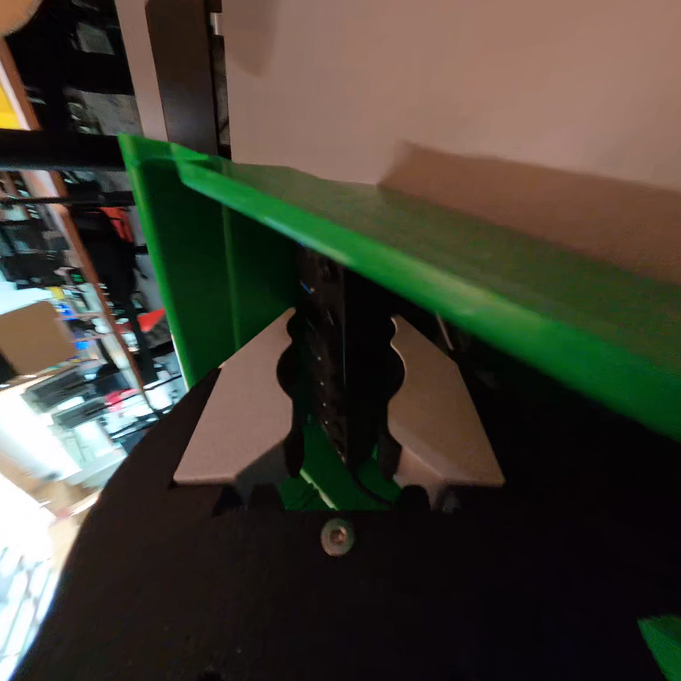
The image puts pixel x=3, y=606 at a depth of 333 cm.
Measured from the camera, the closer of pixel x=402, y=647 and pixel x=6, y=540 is pixel x=402, y=647.
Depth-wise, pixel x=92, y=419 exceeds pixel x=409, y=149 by 217 cm.
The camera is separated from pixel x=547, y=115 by 9 cm.
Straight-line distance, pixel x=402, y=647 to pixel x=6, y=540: 707 cm.
